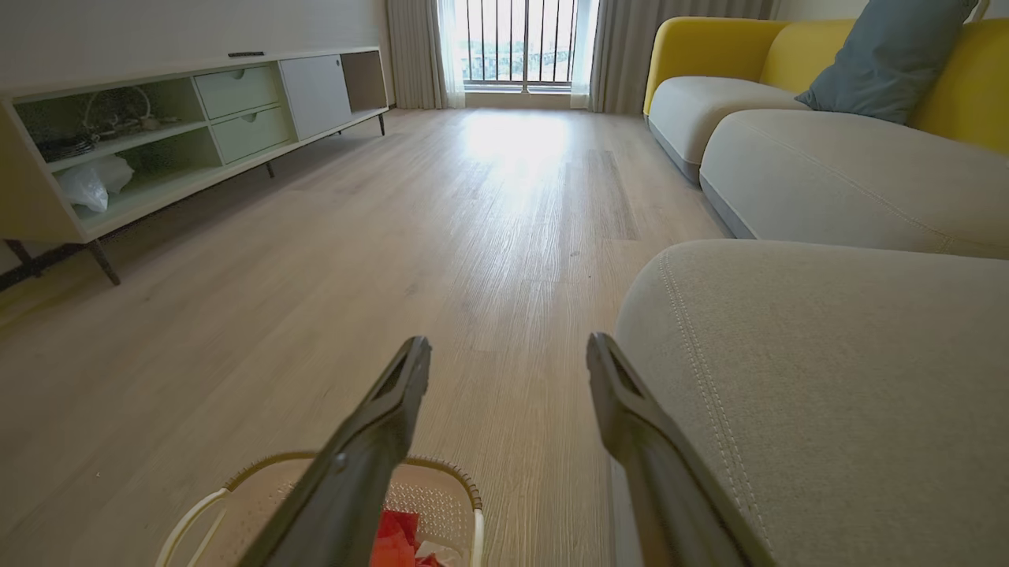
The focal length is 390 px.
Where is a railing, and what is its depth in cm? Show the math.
Location: (520, 30)
Endpoints: (466, 45), (575, 45)
Apparent size = 575 - 466 = 109 px
Physical size ≈ 94.2 cm
Depth = focal length · physical size / apparent size = 390 · 94.2 / 109 = 337.0 cm
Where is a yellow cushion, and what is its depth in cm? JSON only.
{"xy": [807, 44], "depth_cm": 182.2}
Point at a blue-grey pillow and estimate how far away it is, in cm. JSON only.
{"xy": [880, 75], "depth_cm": 121.6}
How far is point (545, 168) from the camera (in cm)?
196.2
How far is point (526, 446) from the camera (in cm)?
64.9
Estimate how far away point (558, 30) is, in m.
3.30
